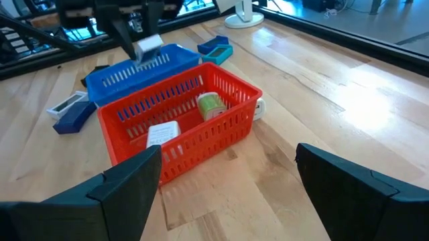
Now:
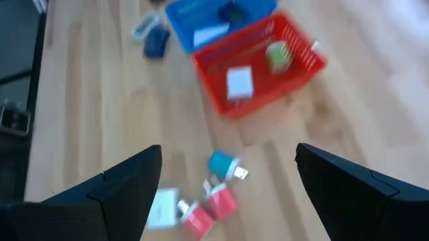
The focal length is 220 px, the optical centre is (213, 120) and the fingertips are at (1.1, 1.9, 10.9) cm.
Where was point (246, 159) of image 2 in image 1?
out of view
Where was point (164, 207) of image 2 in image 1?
out of view
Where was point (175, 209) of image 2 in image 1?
out of view
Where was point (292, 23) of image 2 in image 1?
[220, 69]
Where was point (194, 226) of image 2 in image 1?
out of view
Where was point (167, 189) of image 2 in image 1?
out of view
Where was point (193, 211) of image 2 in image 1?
out of view
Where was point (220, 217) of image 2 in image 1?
out of view
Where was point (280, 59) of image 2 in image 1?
[213, 106]
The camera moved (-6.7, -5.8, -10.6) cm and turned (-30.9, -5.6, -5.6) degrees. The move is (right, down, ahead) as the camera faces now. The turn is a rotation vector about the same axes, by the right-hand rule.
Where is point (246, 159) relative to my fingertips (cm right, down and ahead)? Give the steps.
Same point in image 1: out of view, so can't triangulate
Estimated depth ≈ 31.0 cm
Right of the camera = (x - centre x) * depth / focal length = (246 - 213) * 31.0 / 220 = 4.7 cm
Down from the camera = (y - centre y) * depth / focal length = (159 - 120) * 31.0 / 220 = 5.5 cm
From the fingertips = (right, down, depth) - fingertips = (4.7, 5.5, 31.0) - (1.1, 1.9, 10.9) = (3.6, 3.6, 20.1) cm
Would closing now pinch that exact spot? no
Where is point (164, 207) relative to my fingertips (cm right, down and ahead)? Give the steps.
Same point in image 1: out of view, so can't triangulate
Estimated depth ≈ 28.2 cm
Right of the camera ≈ -6.4 cm
Down from the camera ≈ 11.3 cm
From the fingertips = (right, down, depth) - fingertips = (-6.4, 11.3, 28.2) - (1.1, 1.9, 10.9) = (-7.5, 9.4, 17.3) cm
Would closing now pinch that exact spot? no
